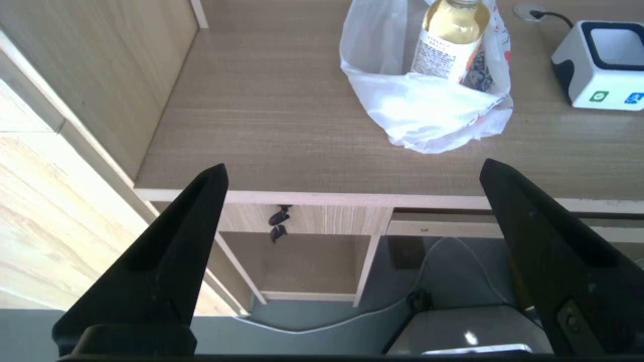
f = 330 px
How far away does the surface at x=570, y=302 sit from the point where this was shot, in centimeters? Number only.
8.5
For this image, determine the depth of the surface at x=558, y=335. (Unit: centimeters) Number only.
8.9
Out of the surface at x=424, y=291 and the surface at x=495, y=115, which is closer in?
surface at x=495, y=115
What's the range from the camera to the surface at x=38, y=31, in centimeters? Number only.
27.6
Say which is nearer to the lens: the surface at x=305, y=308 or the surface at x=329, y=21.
surface at x=329, y=21
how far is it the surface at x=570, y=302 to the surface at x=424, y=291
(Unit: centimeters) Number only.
102.6
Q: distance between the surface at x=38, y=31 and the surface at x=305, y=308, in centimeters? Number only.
92.2
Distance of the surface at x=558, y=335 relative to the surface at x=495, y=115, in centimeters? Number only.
38.3
